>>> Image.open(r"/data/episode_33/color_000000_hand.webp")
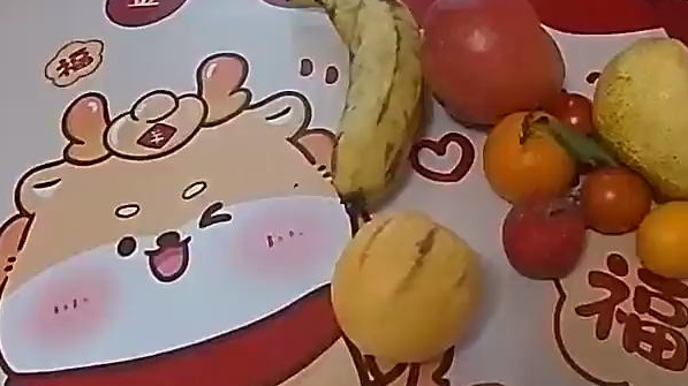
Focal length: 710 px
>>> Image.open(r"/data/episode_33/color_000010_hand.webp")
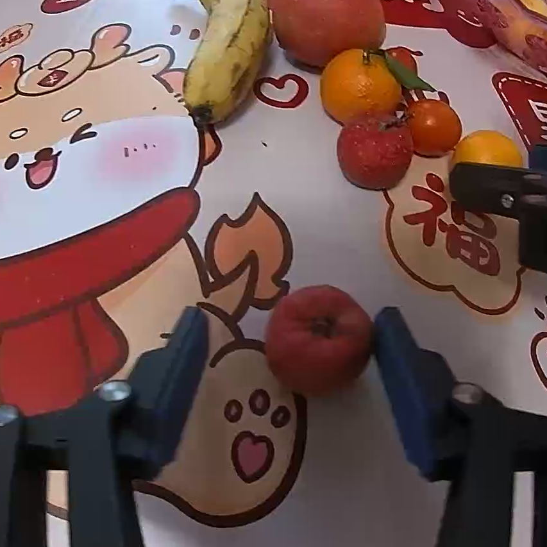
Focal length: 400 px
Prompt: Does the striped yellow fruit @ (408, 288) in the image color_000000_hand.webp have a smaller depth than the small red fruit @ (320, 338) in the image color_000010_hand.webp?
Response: no

